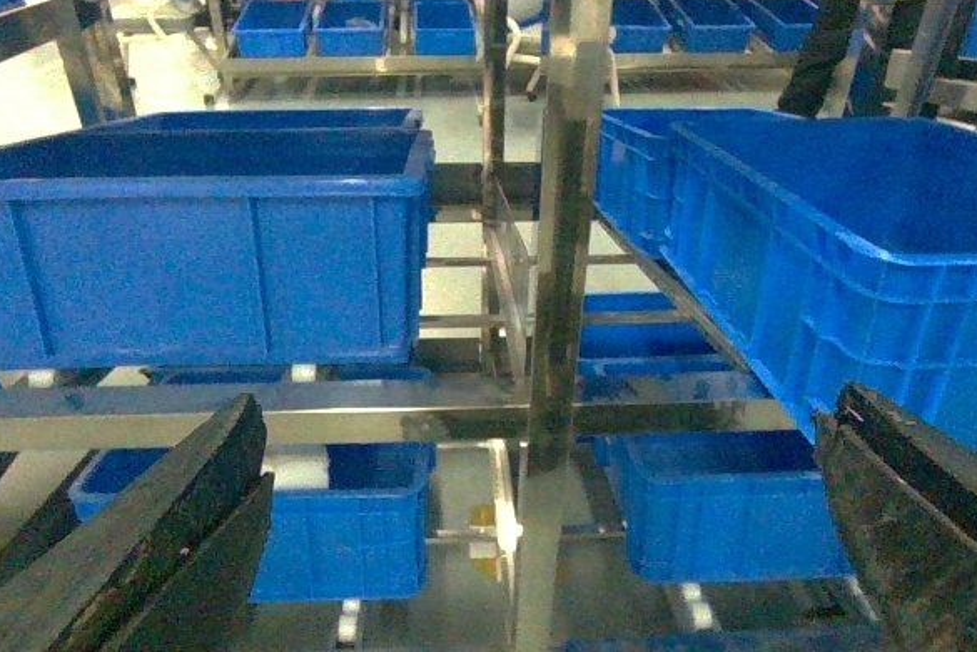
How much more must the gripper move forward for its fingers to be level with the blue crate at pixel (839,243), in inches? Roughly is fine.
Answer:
13 in.
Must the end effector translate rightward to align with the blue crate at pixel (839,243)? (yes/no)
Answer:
Yes.
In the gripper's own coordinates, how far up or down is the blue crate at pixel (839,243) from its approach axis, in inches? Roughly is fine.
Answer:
Down: 6 in.
